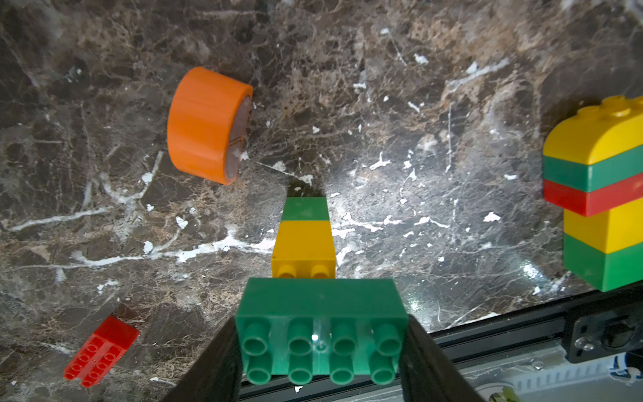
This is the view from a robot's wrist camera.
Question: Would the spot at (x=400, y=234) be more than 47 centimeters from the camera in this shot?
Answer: Nope

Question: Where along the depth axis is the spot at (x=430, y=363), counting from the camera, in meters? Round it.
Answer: 0.07 meters

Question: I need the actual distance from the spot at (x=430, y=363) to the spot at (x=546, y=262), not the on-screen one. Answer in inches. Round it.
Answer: 9 inches

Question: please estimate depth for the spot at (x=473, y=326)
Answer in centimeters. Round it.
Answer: 24 centimeters

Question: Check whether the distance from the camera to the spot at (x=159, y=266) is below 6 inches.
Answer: Nope

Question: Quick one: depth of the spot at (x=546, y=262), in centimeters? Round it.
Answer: 21 centimeters

